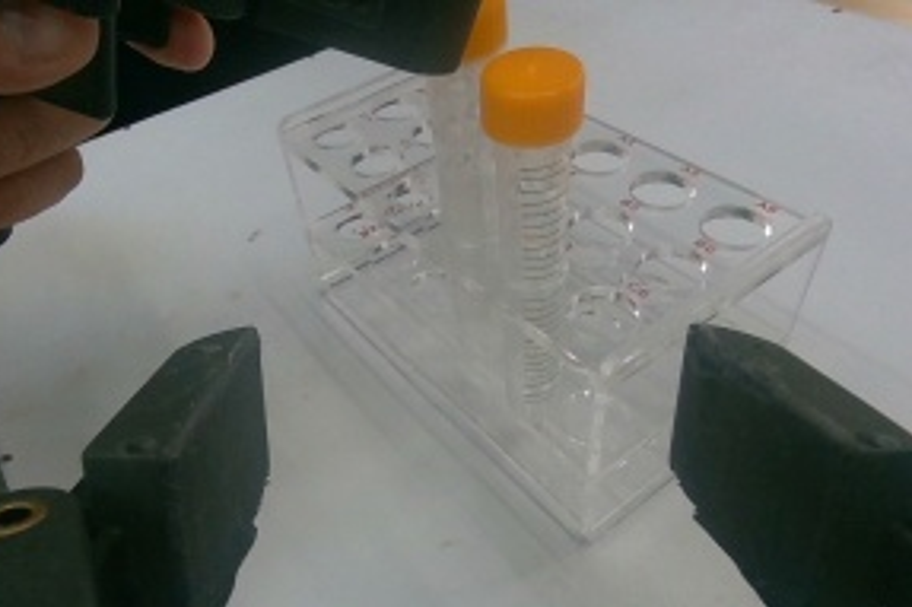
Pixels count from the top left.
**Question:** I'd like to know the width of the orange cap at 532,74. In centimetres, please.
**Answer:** 1.9 cm

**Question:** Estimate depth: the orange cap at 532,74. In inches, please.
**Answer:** 5.3 in

